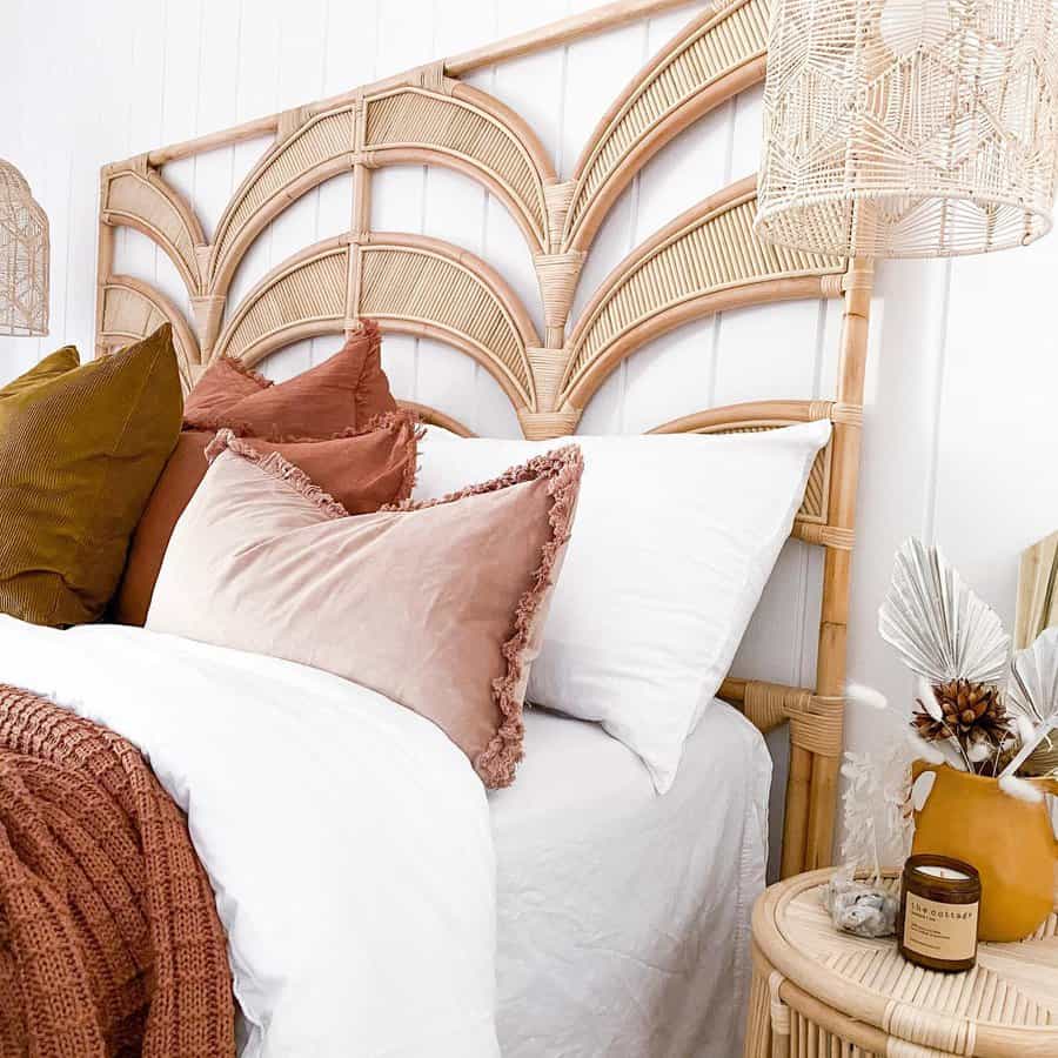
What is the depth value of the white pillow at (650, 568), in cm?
Approx. 208 cm
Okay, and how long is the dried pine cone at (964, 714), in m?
Approx. 0.09 m
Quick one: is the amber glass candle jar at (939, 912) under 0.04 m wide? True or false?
False
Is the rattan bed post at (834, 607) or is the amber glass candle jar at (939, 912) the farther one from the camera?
The rattan bed post
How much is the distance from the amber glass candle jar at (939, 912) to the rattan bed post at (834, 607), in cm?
Approx. 56 cm
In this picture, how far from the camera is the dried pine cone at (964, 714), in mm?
Approx. 1782 mm
